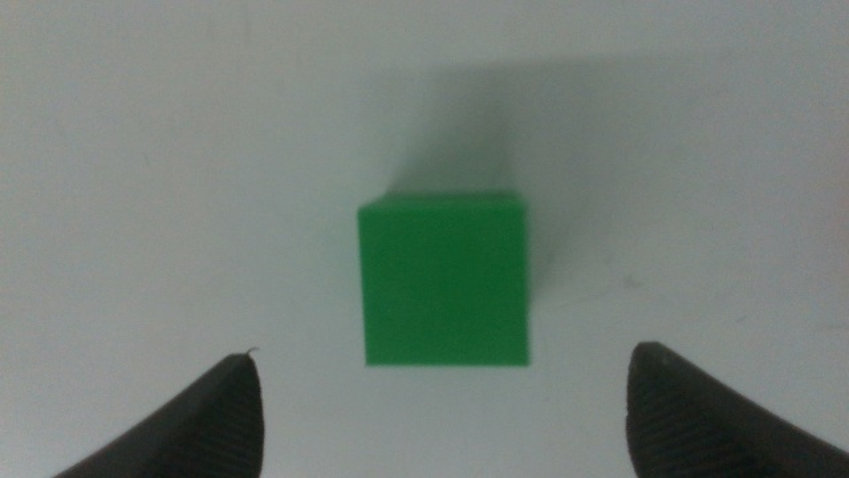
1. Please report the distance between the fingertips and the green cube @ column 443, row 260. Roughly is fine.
Approximately 0.06 meters.
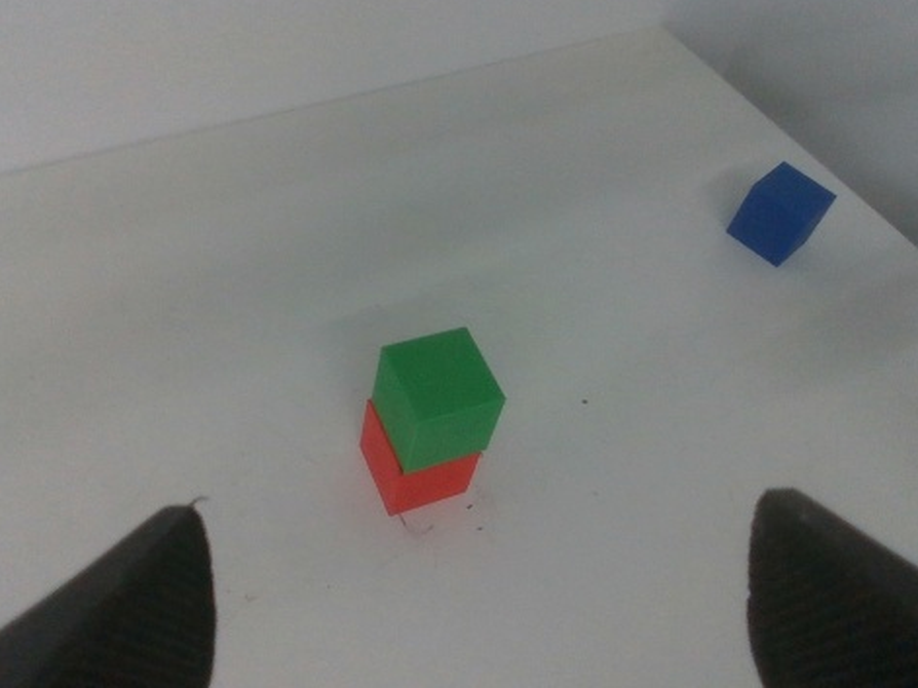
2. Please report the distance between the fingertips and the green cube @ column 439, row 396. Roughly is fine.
Approximately 0.33 meters.
